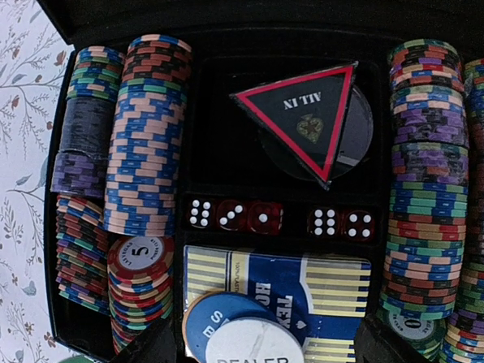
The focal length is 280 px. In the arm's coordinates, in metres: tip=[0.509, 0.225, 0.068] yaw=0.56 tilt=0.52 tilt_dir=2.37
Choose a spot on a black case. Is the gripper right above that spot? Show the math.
Black case: pixel (249, 42)
Going straight down, the gripper lands at: (272, 312)
Gap right in the picture ≈ -0.008 m
Gap up in the picture ≈ 0.132 m
Picture right, in the arm's axes = (cos(yaw), sin(yaw)) = (cos(0.56), sin(0.56)) = (0.847, 0.531)
Picture up, in the arm's axes = (-sin(yaw), cos(yaw)) = (-0.531, 0.847)
Move = gap right × picture right + gap up × picture up = -0.008 × (0.847, 0.531) + 0.132 × (-0.531, 0.847) = (-0.077, 0.108) m
New position = tip + move = (0.509, 0.225) + (-0.077, 0.108) = (0.432, 0.333) m
Length of the move = √((-0.077)² + 0.108²) = 0.133 m
Lined up (within 0.02 m)? 0.133 ≥ 0.02, so no
